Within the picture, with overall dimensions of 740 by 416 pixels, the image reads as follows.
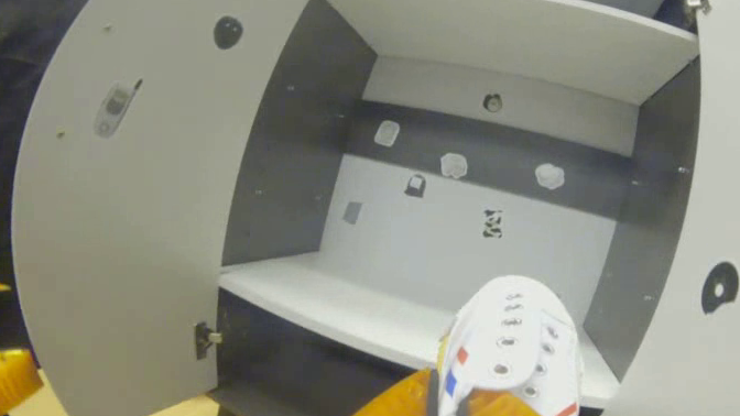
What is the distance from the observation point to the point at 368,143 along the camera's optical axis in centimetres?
66.4

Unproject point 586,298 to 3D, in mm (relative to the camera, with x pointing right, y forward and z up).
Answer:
(370, 509, -181)

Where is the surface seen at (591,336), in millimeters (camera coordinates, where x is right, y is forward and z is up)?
(321, 415, -220)

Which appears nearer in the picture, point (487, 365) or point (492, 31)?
point (487, 365)

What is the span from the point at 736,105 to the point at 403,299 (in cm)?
51.4

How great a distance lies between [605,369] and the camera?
30.1 centimetres

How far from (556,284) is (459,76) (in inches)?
18.58

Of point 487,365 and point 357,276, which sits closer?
point 487,365

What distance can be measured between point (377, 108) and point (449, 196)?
240 mm

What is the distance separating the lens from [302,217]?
61.7cm

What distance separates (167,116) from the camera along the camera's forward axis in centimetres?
29.9

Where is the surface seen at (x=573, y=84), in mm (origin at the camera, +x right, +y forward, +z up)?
(358, 531, 266)

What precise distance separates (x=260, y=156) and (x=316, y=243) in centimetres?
27.1

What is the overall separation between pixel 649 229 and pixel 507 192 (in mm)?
275

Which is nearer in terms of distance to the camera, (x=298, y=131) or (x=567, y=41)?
(x=567, y=41)

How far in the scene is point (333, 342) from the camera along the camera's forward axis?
65.1cm

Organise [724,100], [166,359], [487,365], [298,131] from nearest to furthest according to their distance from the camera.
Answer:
1. [487,365]
2. [724,100]
3. [166,359]
4. [298,131]

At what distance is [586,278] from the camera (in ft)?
1.685

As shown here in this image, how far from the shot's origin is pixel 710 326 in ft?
0.466

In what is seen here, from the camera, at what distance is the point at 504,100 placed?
0.586 m

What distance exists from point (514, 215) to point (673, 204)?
30.9 centimetres

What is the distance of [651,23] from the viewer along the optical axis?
271mm

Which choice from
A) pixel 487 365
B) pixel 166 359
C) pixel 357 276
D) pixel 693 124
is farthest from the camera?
pixel 357 276
